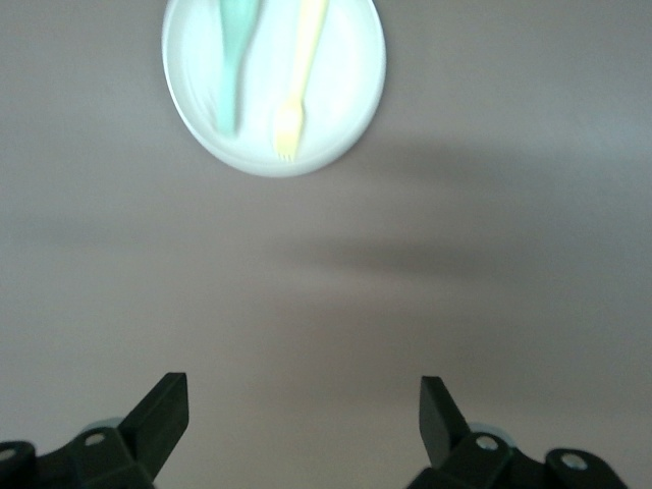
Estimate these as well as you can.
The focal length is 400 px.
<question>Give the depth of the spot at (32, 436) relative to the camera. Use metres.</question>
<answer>It's about 0.501 m away.</answer>
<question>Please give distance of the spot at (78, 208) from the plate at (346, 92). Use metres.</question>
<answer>Close to 0.306 m.</answer>
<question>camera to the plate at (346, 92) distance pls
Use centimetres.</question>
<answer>It's 37.6 cm away.</answer>
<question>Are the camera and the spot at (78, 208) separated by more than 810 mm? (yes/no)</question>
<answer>No.</answer>
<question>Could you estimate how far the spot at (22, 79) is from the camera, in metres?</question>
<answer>Roughly 0.385 m.</answer>
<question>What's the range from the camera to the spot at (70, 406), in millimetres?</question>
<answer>The spot at (70, 406) sits about 487 mm away.</answer>
